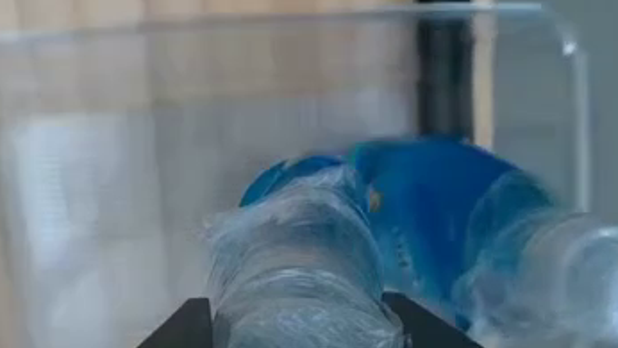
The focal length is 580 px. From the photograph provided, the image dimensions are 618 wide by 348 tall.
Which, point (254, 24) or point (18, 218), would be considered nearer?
point (18, 218)

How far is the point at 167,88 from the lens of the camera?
10.64 inches

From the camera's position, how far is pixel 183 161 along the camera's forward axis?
274 mm

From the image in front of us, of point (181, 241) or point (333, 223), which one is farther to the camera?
point (181, 241)

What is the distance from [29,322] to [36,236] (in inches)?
1.66

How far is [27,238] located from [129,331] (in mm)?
66

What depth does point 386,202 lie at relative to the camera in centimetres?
22.0

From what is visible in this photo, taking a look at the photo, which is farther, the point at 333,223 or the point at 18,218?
the point at 18,218

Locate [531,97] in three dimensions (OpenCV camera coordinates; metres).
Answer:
(0.111, -0.038, 0.314)

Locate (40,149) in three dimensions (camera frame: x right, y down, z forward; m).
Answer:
(-0.124, -0.012, 0.256)

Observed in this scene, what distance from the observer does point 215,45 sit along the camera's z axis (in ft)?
0.903

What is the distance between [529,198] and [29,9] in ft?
0.717

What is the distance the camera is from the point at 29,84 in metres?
0.253

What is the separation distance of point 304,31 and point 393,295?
0.200 metres

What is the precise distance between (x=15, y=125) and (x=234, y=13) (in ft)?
0.375

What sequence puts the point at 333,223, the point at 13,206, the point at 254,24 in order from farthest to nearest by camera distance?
1. the point at 254,24
2. the point at 13,206
3. the point at 333,223

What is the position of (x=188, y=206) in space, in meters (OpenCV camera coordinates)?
(-0.059, 0.016, 0.276)

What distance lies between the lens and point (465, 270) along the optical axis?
173mm

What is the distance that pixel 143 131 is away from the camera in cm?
26.8

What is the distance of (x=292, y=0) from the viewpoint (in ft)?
0.930

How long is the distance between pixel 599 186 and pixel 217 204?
1240 millimetres

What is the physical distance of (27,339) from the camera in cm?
25.9

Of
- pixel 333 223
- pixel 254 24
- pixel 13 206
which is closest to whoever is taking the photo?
pixel 333 223
